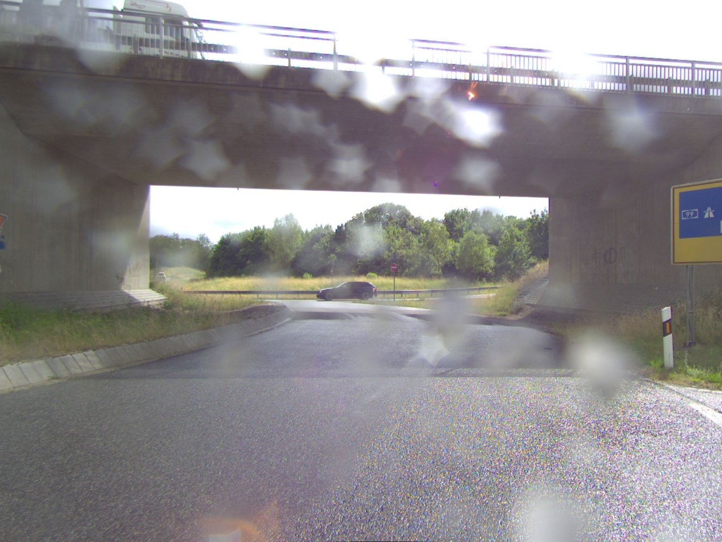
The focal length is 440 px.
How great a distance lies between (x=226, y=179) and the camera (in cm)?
1985

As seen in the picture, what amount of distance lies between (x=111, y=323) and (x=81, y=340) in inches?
80.9

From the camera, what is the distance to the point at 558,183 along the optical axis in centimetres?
1956

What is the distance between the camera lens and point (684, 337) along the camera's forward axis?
720cm

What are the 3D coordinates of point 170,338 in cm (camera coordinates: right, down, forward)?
(-354, 120, 850)

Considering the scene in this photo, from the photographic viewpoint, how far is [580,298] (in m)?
19.0

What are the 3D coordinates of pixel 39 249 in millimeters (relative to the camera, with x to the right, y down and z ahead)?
(-9522, -625, 13767)

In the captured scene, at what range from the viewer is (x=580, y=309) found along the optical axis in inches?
718

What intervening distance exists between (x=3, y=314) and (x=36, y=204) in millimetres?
5640

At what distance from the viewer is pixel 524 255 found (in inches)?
2682

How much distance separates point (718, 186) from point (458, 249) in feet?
166

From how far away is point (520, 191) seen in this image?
22064mm

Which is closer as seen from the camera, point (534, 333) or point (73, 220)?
point (534, 333)

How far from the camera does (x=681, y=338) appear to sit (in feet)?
23.6

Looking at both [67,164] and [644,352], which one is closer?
[644,352]

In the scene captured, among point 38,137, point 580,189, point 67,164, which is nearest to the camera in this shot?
point 38,137

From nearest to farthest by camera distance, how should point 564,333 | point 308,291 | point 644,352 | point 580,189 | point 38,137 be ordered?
point 644,352
point 564,333
point 38,137
point 580,189
point 308,291

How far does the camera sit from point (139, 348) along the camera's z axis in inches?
301

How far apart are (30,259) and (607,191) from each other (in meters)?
21.5

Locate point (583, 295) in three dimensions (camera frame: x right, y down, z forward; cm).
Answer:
(981, 104, 1905)

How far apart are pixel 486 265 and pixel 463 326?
4897 centimetres

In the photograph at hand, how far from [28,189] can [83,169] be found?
3349 mm

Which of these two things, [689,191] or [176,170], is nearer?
[689,191]
